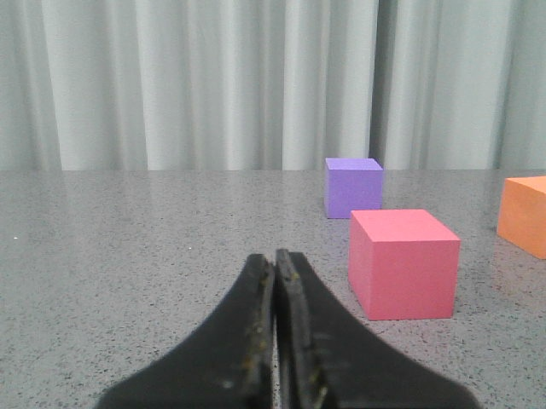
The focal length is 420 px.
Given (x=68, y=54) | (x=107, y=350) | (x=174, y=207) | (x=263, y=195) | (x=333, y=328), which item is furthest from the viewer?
(x=68, y=54)

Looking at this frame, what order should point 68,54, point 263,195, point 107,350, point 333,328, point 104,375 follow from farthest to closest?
1. point 68,54
2. point 263,195
3. point 107,350
4. point 104,375
5. point 333,328

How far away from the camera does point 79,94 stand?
0.70 m

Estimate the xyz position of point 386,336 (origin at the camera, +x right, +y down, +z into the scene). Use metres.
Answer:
(0.076, 0.101, 0.281)

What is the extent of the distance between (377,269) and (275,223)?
0.662 ft

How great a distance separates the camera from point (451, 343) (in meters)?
0.27

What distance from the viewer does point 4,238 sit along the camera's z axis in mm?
446

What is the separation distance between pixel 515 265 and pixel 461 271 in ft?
0.18

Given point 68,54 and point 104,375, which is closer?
point 104,375

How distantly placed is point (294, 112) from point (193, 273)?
402 mm

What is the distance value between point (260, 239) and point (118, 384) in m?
0.38

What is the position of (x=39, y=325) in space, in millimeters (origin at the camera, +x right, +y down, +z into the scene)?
(-164, 98, 295)

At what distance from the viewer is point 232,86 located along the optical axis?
0.69 metres

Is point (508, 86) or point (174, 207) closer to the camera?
point (174, 207)

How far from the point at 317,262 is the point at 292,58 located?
0.40m

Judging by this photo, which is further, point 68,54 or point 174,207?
point 68,54

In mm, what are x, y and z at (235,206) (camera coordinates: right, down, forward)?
(-49, 27, 537)

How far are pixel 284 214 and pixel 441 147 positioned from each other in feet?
1.24

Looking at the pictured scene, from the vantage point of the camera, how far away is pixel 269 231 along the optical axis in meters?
0.46

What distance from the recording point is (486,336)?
0.28m

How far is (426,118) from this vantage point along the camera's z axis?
2.401 ft

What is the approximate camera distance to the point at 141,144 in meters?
0.74

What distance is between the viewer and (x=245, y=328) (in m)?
0.07
